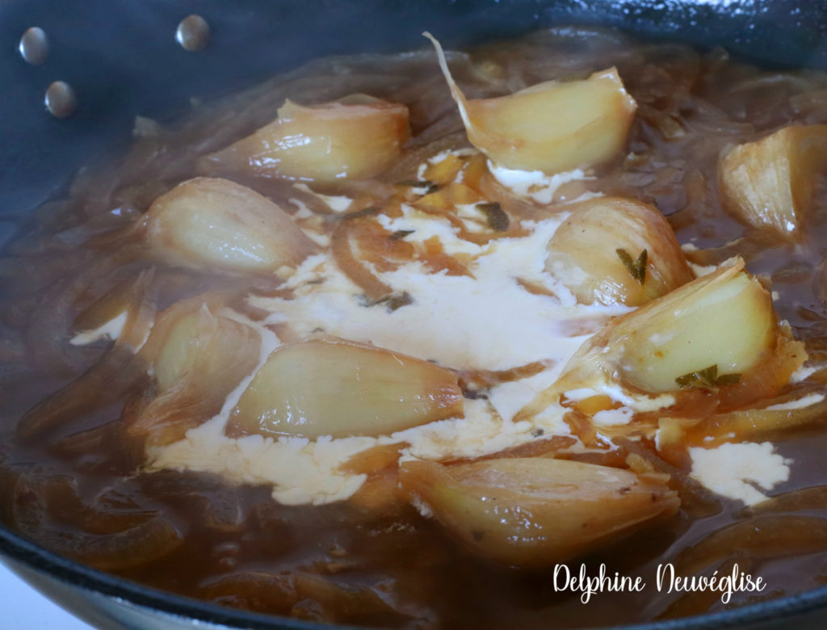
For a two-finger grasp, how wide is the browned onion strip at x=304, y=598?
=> 0.006 metres
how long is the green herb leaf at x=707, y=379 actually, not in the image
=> 0.011 metres
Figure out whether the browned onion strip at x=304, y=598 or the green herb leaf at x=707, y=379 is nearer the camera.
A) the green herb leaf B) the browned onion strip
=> B
